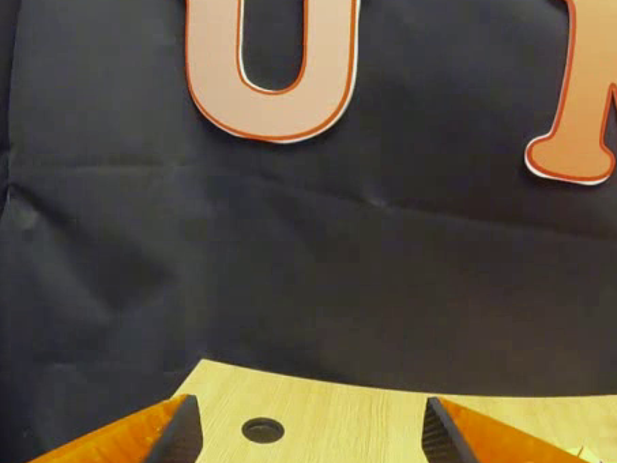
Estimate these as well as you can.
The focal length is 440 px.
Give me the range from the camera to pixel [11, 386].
About 58.9 centimetres
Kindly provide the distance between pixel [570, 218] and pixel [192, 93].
About 55.0 centimetres
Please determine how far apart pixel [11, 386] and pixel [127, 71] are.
About 62.9 centimetres
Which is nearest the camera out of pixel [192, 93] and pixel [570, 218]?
Pixel [570, 218]
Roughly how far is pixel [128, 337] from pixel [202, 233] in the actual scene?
About 24.3 centimetres
